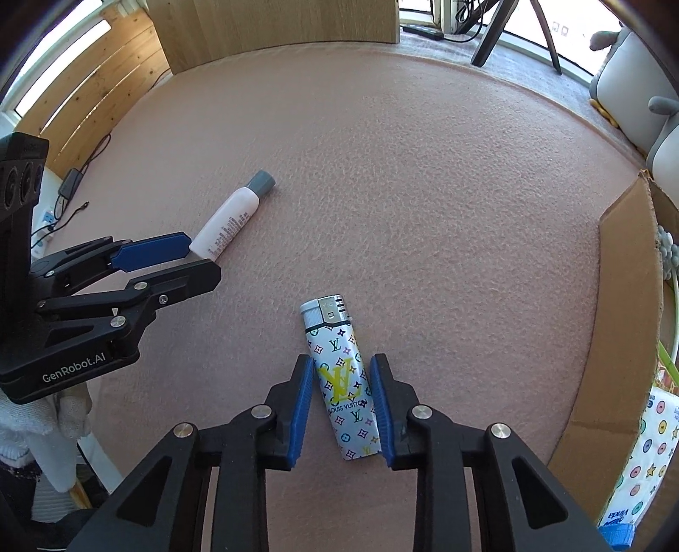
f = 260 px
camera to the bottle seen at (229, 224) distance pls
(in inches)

about 6.0 inches

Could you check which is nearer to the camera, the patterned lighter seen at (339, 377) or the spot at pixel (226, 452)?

the spot at pixel (226, 452)

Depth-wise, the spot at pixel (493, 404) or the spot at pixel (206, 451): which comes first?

the spot at pixel (206, 451)

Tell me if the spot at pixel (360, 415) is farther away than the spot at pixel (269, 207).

no

